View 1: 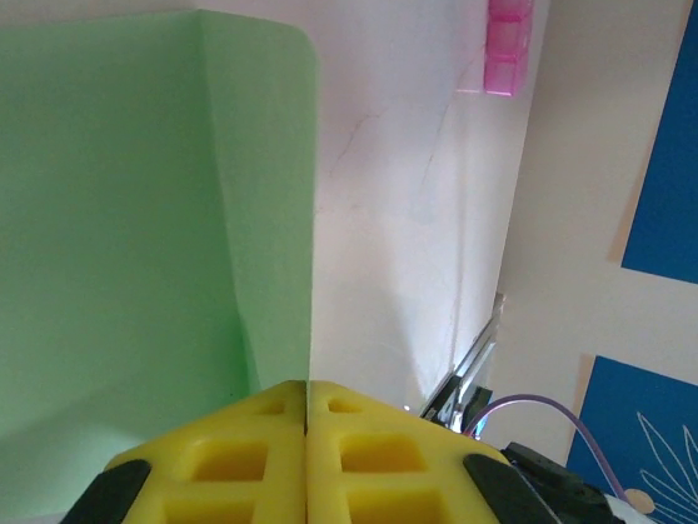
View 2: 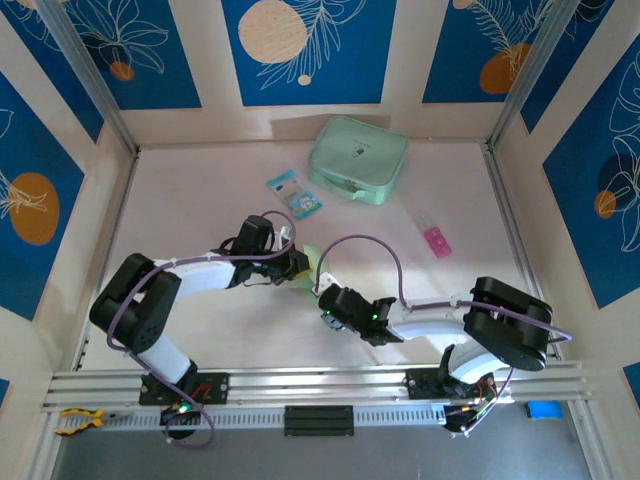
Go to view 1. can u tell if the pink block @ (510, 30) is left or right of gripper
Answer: right
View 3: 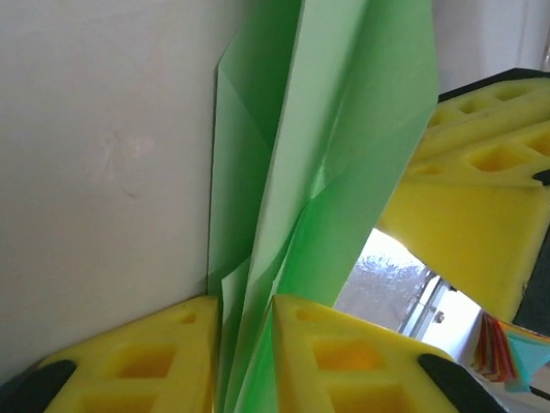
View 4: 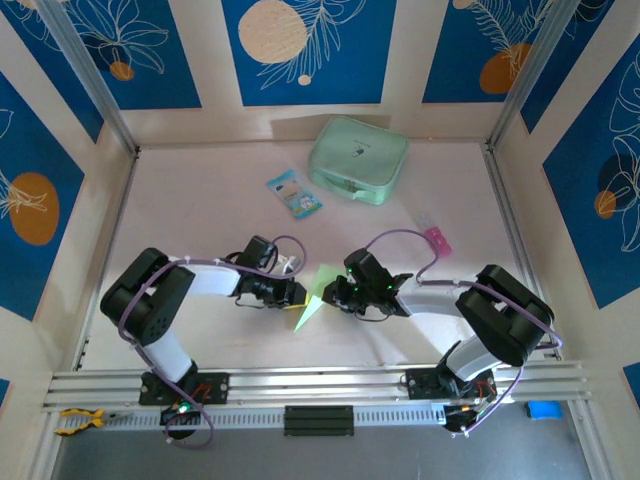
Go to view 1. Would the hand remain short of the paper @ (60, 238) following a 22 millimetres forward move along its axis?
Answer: yep
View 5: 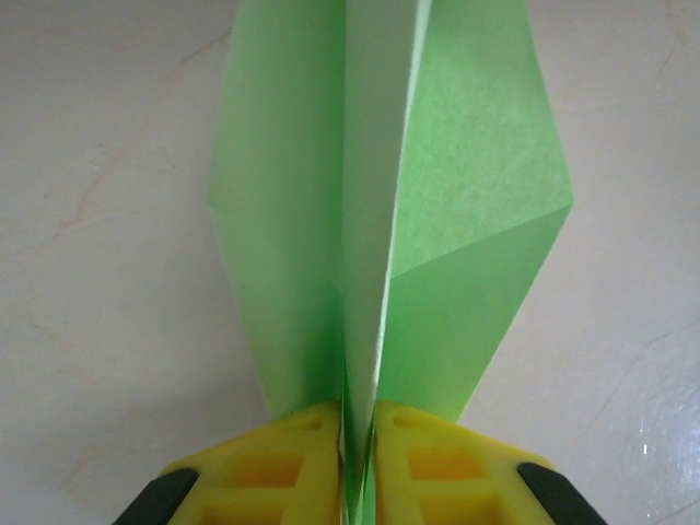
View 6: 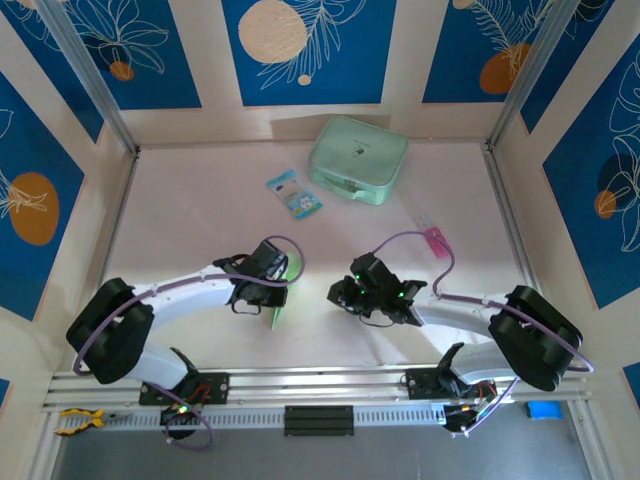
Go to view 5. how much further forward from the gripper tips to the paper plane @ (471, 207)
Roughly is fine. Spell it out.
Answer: forty millimetres
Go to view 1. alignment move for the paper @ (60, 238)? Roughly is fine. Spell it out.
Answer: left fifty-eight millimetres / up nineteen millimetres
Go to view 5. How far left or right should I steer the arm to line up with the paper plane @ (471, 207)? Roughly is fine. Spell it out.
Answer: right thirty millimetres
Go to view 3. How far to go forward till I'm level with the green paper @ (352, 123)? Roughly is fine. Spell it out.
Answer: twenty-three millimetres
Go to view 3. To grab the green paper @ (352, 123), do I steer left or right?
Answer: right
